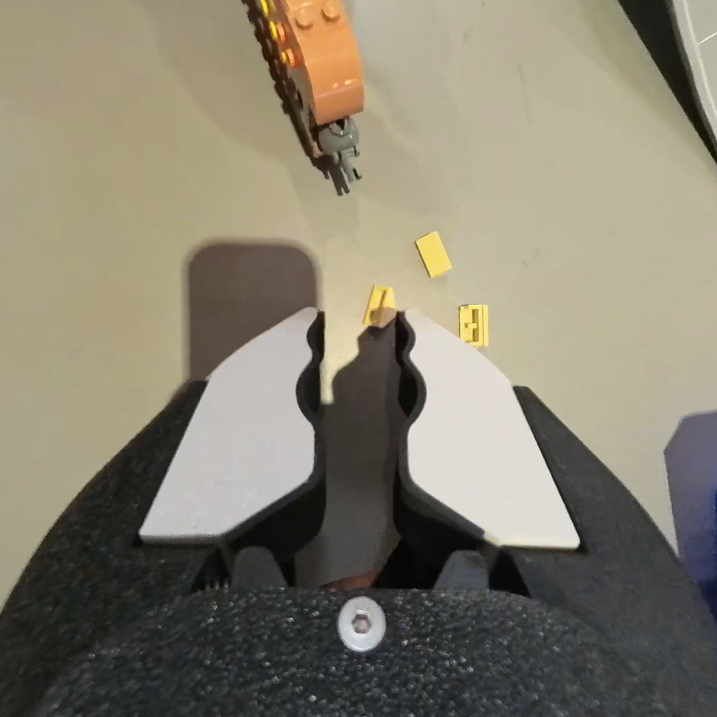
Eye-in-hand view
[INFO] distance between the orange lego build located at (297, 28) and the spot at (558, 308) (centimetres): 13.6
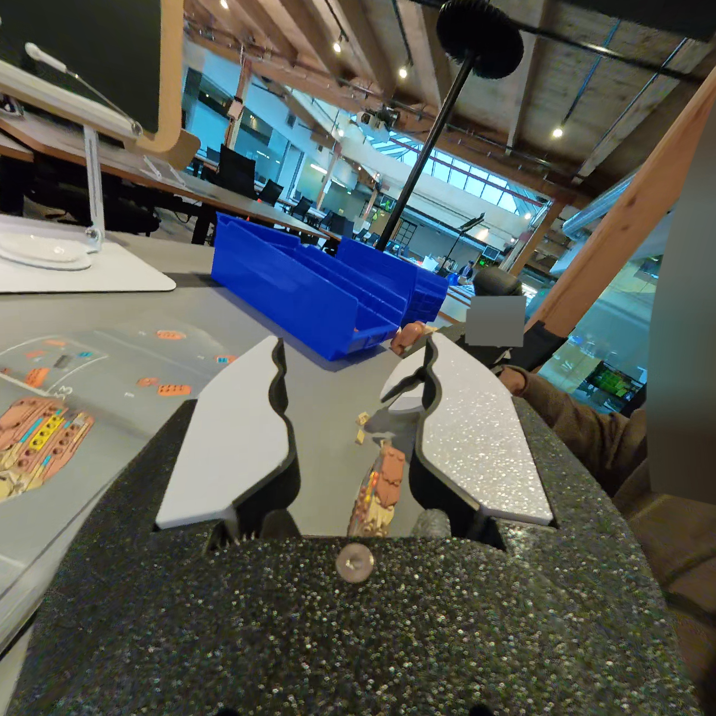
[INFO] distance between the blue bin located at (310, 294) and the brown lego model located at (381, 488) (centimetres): 29.0
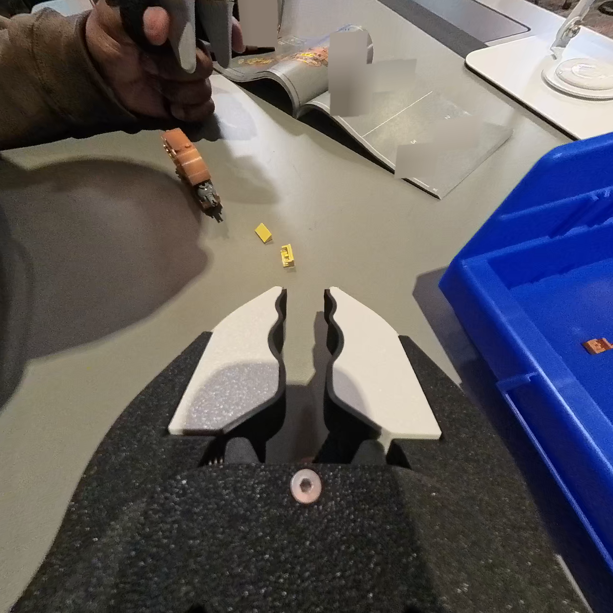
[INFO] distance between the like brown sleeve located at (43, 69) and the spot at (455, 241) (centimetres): 39.8
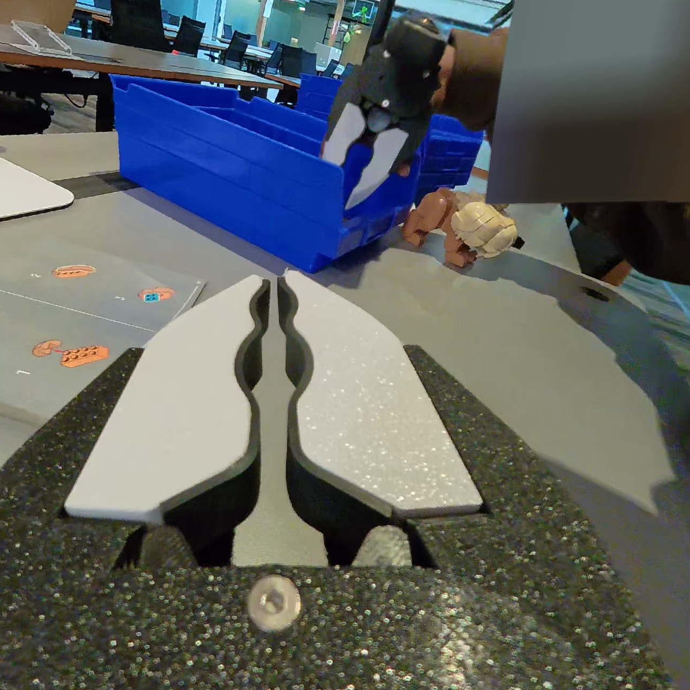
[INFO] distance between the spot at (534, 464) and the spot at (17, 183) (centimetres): 45.9
